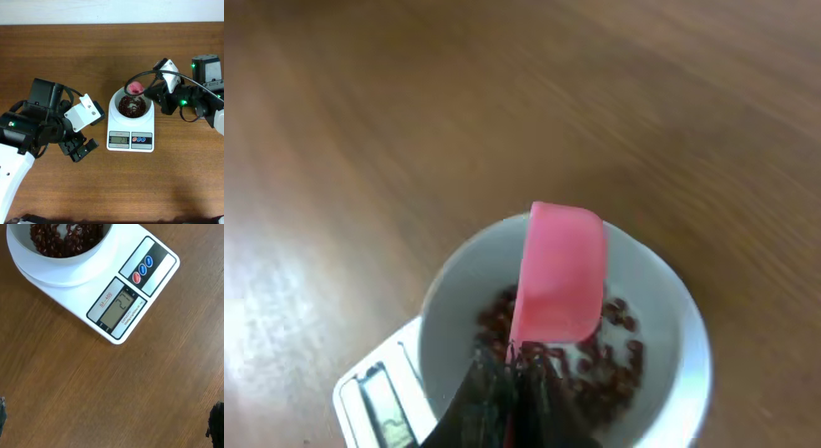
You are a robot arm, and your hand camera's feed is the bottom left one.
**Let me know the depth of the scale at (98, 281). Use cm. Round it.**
29

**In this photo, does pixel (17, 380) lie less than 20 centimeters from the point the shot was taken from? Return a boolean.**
false

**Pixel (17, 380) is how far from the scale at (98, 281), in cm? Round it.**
17

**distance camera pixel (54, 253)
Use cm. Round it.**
27

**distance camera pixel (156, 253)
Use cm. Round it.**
30

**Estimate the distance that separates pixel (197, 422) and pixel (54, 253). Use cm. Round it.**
29

